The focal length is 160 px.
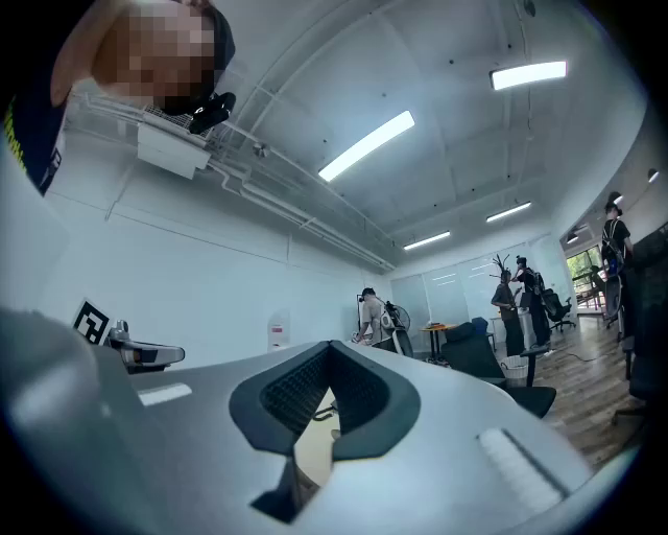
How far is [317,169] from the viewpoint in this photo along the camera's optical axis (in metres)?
2.541

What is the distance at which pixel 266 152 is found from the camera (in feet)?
4.584

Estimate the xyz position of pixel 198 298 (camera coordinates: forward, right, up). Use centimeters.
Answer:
(151.2, -159.0, -39.1)

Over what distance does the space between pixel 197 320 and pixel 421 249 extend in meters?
5.606

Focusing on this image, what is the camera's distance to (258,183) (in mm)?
2030

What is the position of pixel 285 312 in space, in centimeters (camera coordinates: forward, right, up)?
(205.2, -65.4, -65.1)

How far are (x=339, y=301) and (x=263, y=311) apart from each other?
167.5 cm

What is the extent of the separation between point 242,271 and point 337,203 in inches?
97.46

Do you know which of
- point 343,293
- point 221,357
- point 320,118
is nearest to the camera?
point 221,357

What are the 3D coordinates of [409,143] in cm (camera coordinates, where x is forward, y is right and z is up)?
(212.2, 128.7, 205.4)

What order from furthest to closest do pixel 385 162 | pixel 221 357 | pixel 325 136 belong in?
pixel 385 162 > pixel 325 136 > pixel 221 357

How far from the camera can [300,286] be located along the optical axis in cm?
268.3

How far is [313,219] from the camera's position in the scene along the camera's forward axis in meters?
2.450

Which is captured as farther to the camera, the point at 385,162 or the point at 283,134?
the point at 385,162

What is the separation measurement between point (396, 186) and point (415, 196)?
2.228ft

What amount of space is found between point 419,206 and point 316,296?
3.357 m

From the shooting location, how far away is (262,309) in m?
2.075

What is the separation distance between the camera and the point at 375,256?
3949 millimetres

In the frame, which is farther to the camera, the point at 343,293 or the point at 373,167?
the point at 343,293

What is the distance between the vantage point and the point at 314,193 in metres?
2.837

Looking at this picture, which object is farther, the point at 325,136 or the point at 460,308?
the point at 460,308

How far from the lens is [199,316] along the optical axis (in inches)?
57.70

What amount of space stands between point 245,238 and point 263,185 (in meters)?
0.867
